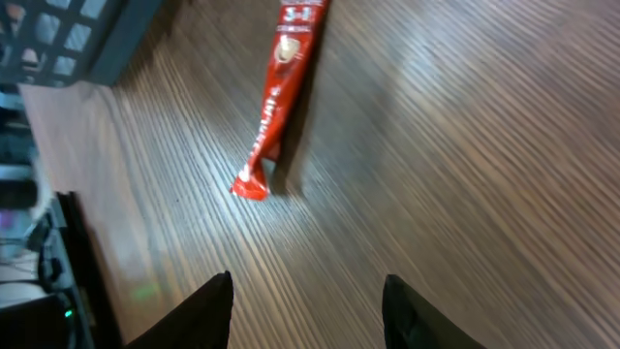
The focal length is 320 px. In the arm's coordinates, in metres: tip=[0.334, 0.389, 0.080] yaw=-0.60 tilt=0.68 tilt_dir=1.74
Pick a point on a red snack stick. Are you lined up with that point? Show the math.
Red snack stick: pixel (278, 103)
Where the gripper would land if it went straight down: (388, 243)
Error right in the picture: about -0.063 m
Error up in the picture: about 0.083 m
Picture right, in the arm's axes = (cos(yaw), sin(yaw)) = (cos(-0.60), sin(-0.60)) = (0.825, -0.565)
Picture up, in the arm's axes = (-sin(yaw), cos(yaw)) = (0.565, 0.825)
Move = error right * picture right + error up * picture up = -0.063 * (0.825, -0.565) + 0.083 * (0.565, 0.825) = (-0.005, 0.104) m
New position = tip + move = (0.334, 0.389) + (-0.005, 0.104) = (0.329, 0.493) m
Length of the move = sqrt((-0.005)^2 + 0.104^2) = 0.104 m
Lined up (within 0.02 m)? 0.104 >= 0.02, so no
